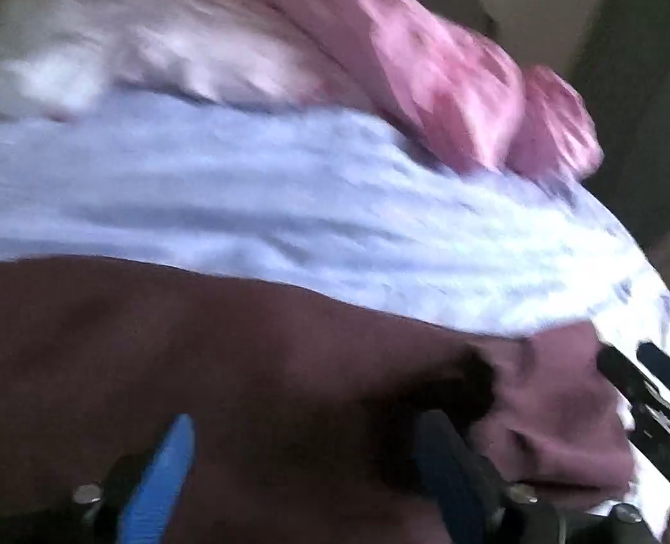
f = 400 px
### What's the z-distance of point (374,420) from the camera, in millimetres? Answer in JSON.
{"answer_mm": 261}

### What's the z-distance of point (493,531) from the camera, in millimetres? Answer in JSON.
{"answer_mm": 61}

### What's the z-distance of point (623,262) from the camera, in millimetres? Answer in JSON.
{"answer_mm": 641}

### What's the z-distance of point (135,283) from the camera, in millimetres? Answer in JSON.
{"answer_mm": 242}

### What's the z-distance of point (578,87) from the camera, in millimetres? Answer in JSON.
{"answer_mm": 1689}

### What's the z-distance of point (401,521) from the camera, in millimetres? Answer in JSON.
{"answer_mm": 213}

